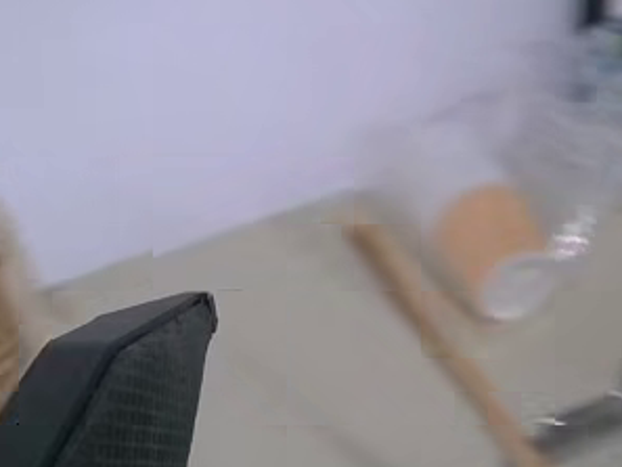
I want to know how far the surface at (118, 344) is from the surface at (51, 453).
1.5 centimeters.
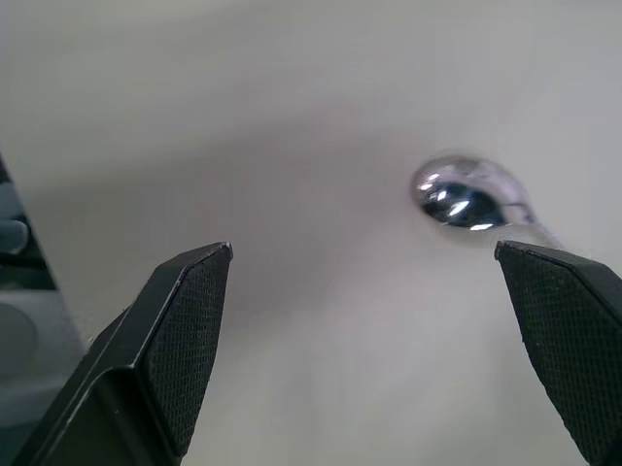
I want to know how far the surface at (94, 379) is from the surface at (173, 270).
2.6 centimeters.
